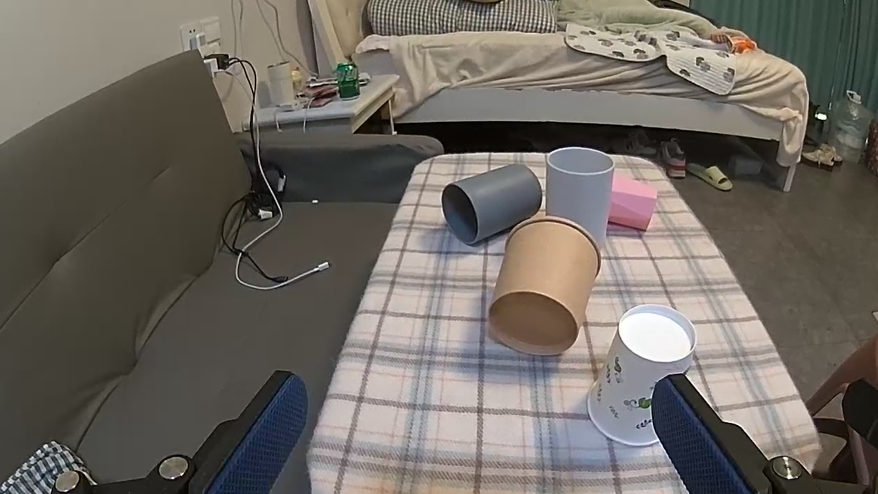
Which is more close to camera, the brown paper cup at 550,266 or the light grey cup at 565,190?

The brown paper cup.

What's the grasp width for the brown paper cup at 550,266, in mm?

Approx. 73 millimetres.

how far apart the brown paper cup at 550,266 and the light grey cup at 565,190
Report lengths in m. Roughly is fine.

Approx. 0.12 metres.

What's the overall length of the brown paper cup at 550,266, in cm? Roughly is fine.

Approx. 12 centimetres.

